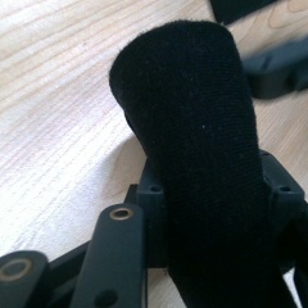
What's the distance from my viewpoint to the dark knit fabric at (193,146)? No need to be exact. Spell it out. seventy millimetres
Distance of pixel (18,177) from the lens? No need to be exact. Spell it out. one hundred fourteen millimetres
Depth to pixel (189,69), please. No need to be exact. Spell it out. sixty-eight millimetres
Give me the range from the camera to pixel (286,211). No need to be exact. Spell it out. seventy-one millimetres
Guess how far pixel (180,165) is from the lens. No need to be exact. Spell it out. seventy-two millimetres
